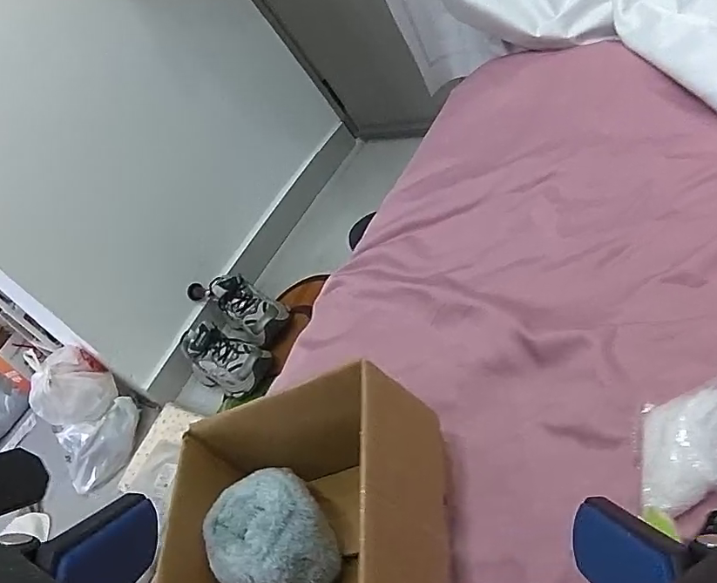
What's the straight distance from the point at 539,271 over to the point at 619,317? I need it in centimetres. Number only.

8.3

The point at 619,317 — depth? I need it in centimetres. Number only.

39.5

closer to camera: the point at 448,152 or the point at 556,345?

point at 556,345

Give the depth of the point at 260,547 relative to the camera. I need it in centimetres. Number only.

35.2

